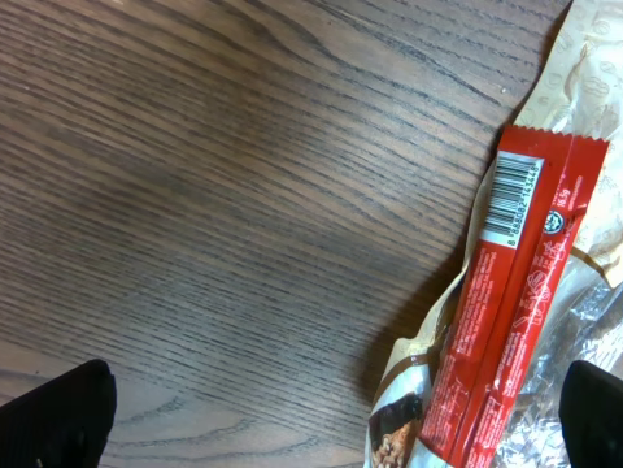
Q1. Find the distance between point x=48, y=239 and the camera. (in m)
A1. 0.163

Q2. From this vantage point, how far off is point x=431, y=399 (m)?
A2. 0.161

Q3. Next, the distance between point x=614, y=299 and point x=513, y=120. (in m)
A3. 0.075

